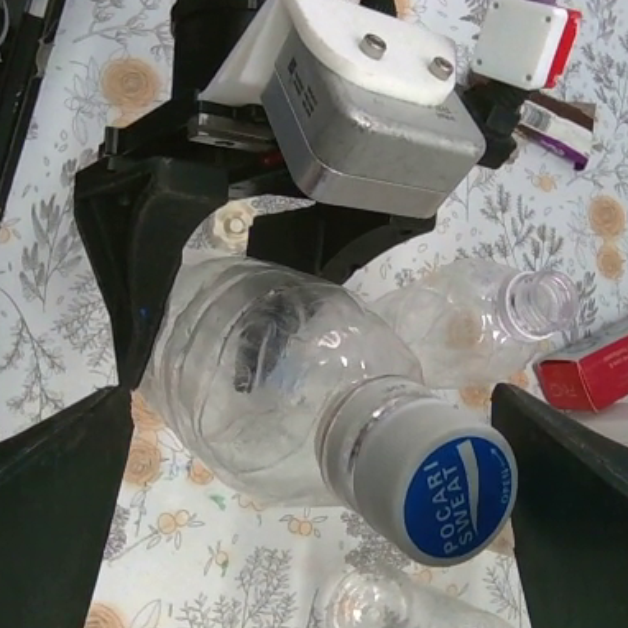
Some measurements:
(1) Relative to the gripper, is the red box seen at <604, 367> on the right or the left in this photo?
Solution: right
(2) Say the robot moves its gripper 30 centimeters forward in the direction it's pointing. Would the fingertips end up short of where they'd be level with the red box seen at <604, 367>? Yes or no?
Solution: no
